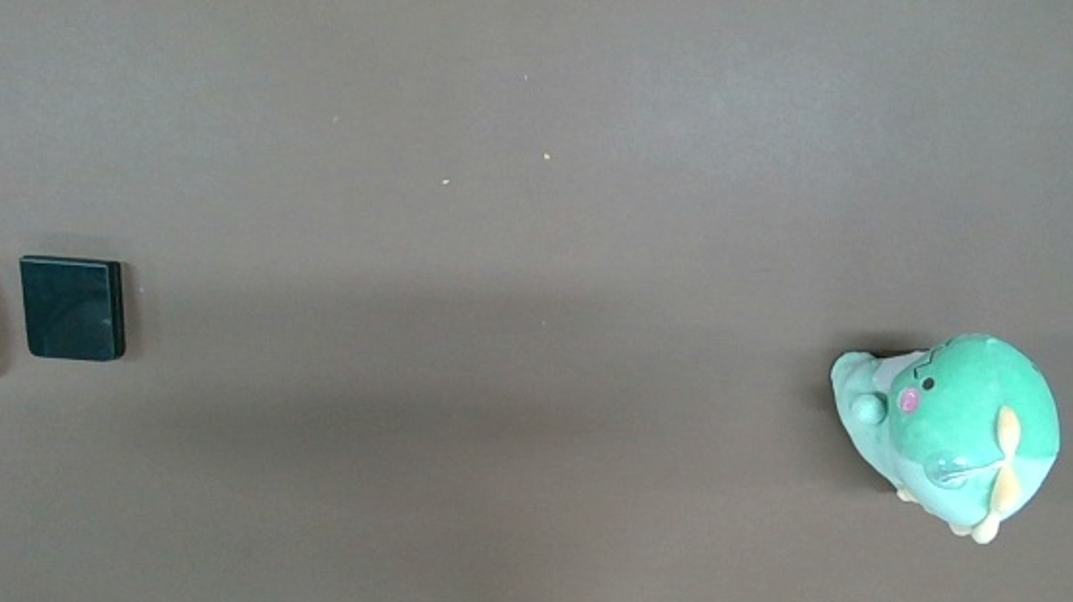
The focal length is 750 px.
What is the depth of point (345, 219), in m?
0.602
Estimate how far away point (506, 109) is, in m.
0.579
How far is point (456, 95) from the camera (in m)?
0.578
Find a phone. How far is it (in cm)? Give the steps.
Position in the image: (72, 308)
Edges: (72, 258), (72, 359)
Apparent size = 359 - 258 = 101 px
Physical size ~ 8.4 cm
Depth = focal length * physical size / apparent size = 750 * 8.4 / 101 = 62.4 cm
